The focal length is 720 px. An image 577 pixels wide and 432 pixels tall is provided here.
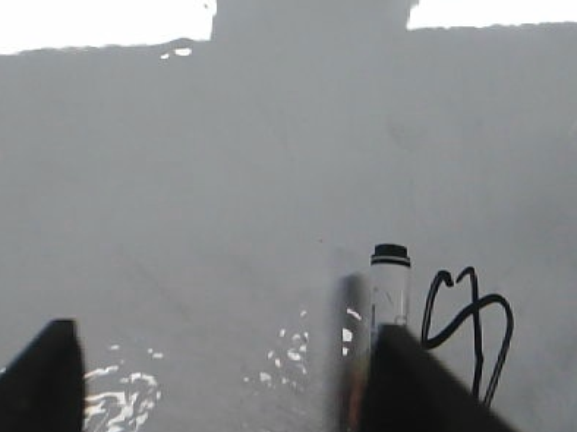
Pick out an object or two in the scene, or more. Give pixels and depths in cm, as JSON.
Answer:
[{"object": "marker", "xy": [388, 281], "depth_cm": 29.7}]

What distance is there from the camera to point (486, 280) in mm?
359

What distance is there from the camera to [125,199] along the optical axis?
0.260m

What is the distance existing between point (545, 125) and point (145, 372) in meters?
0.267

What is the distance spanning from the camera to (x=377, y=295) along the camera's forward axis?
300mm

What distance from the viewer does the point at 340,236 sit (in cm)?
31.3

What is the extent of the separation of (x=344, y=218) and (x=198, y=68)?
9.1cm

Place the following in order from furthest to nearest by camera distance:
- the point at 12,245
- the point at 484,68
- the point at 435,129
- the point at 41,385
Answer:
the point at 484,68
the point at 435,129
the point at 12,245
the point at 41,385

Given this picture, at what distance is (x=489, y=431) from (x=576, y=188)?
0.355 meters

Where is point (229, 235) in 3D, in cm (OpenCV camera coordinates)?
(-2.3, 0.7, 28.2)

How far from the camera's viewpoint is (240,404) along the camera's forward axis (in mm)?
272

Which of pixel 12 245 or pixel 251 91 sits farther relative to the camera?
pixel 251 91

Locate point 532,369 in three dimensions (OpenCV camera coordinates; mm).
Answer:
(116, 73, 365)

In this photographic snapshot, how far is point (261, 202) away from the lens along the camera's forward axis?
294 millimetres

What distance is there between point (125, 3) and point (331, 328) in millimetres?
155

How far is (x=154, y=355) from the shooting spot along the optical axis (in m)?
0.256

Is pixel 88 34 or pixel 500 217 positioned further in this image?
pixel 500 217

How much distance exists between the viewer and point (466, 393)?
0.315 ft
